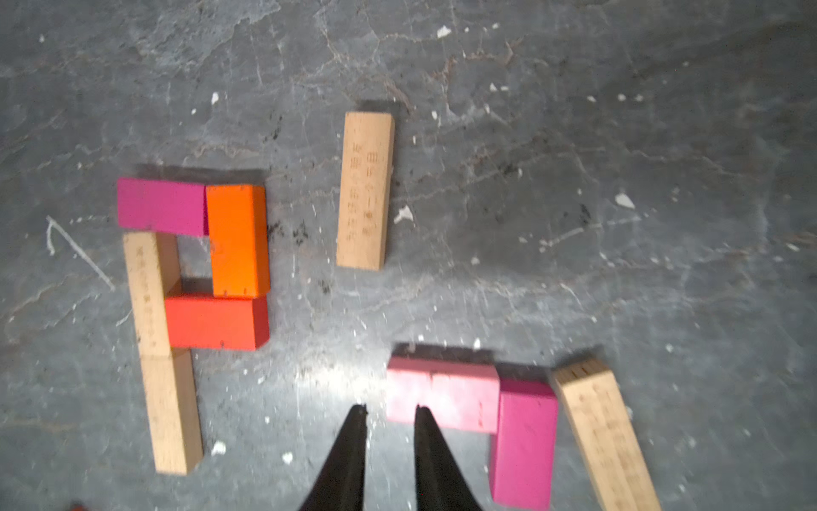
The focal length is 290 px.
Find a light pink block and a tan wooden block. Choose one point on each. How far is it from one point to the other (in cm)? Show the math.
Light pink block: at (458, 389), depth ≈ 15.2 cm
Tan wooden block: at (370, 128), depth ≈ 14.6 cm
Gap across the image ≈ 13.5 cm
Depth gap = 15.2 - 14.6 = 0.6 cm
Distance = √(gap across the image² + depth gap²) = √(13.5² + 0.6²) = 13.5 cm
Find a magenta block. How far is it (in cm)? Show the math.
Location: (520, 472)
Edge pixels: (491, 442), (554, 448)
Span in the image = √((554 - 491)² + (448 - 442)²) = 63 px
Physical span ≈ 3.1 cm
Distance = focal length × physical span / span in the image = 290 × 3.1 / 63 = 14.3 cm
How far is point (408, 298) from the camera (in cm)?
16.7
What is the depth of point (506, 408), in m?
0.149
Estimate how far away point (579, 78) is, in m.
0.141
